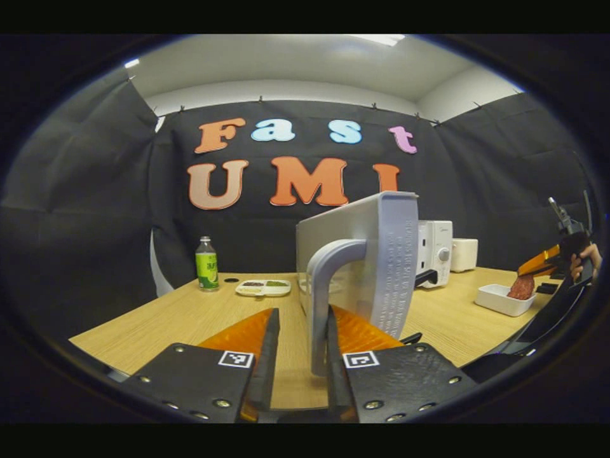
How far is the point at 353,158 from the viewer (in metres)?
0.933

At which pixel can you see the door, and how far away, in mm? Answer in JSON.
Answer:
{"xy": [367, 254], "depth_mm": 128}

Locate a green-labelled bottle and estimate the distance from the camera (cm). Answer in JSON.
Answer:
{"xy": [206, 263], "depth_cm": 53.2}

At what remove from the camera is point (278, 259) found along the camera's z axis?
3.089ft

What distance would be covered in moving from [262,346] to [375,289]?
77mm

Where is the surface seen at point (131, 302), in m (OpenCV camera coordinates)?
(-0.821, 0.393, 0.634)

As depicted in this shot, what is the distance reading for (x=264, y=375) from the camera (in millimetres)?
58

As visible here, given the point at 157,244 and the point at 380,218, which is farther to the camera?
the point at 157,244

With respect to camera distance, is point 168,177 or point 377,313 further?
point 168,177

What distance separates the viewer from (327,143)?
931 mm

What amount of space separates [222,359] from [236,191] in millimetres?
943

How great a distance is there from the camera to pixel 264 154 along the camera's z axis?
928mm

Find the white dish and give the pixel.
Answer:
(498,300)

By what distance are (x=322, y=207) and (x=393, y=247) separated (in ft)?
2.742

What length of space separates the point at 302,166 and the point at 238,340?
0.936 meters

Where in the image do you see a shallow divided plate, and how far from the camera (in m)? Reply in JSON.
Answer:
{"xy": [263, 288], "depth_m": 0.590}

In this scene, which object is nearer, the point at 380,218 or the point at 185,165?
the point at 380,218

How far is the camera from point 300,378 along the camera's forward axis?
187 mm

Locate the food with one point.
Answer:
[521, 288]

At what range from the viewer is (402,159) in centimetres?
94.7

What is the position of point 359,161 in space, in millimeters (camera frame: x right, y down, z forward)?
(273, -382, 934)

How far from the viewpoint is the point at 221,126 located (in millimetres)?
920
